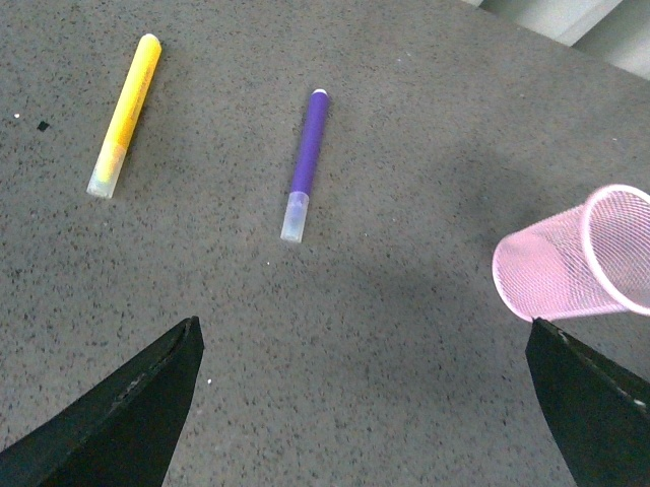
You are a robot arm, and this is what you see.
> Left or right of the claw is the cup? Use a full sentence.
Relative to the end effector, the cup falls on the right.
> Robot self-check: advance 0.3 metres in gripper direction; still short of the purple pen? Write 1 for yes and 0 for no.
0
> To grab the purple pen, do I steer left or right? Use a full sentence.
To line up with the purple pen, the gripper must shift left.
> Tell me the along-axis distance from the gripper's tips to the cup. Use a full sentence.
The forward distance from the fingertips along the tool axis to the cup is 0.140 metres.
